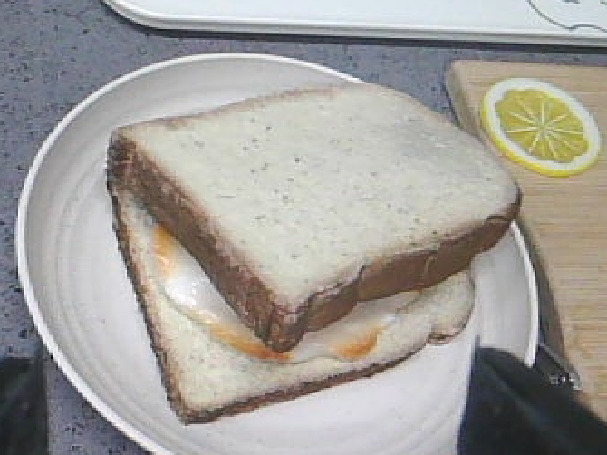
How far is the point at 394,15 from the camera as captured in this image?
0.47 metres

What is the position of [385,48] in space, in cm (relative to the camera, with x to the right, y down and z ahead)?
(4.2, -9.3, 46.0)

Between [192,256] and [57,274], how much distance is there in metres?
0.05

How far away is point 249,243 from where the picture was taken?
0.942 feet

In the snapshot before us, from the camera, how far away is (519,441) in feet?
0.32

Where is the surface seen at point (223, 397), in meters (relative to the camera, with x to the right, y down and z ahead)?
(-0.027, 0.057, 0.299)

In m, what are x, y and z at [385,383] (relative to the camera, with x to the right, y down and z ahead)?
(0.030, 0.058, 0.336)

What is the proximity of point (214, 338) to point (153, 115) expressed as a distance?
0.11 metres

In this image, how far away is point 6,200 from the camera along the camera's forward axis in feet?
1.12

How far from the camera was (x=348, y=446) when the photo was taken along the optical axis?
1.038 feet

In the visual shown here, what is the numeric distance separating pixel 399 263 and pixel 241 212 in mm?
55

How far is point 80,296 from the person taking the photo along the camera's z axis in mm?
319

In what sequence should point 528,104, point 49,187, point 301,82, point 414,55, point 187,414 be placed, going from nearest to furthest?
point 187,414 < point 49,187 < point 301,82 < point 528,104 < point 414,55

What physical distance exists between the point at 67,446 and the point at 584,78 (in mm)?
316

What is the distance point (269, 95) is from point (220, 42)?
0.170 feet

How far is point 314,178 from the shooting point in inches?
12.63

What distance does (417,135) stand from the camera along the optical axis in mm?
360

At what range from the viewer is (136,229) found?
327mm

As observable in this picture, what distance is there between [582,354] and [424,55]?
182 mm

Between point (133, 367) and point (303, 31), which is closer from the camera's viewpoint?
point (133, 367)

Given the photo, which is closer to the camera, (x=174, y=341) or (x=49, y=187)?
(x=174, y=341)

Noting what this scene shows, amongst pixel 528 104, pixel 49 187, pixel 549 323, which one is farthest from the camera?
pixel 528 104

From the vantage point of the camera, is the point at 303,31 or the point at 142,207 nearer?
the point at 142,207
